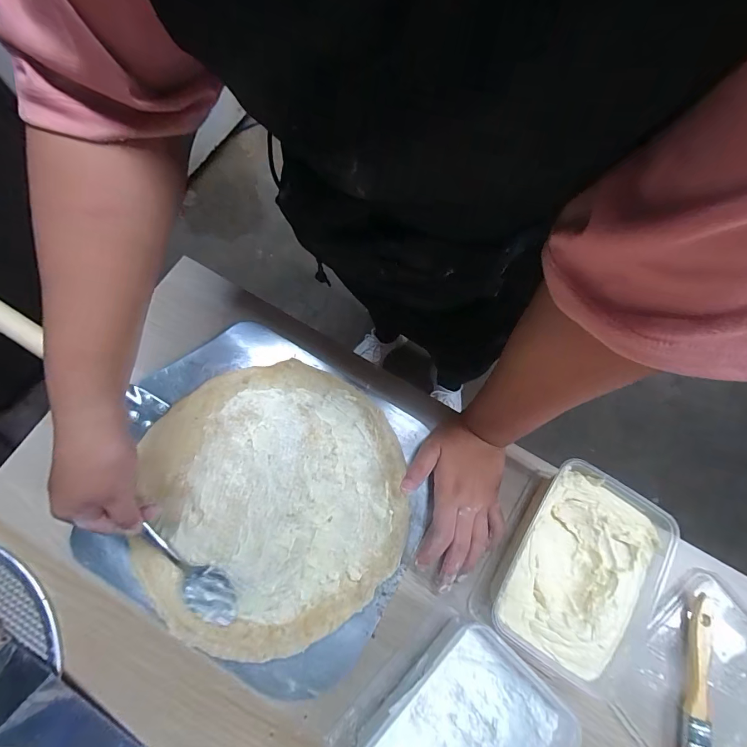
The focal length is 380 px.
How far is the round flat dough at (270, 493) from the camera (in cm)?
39.7
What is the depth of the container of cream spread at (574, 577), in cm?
36.6
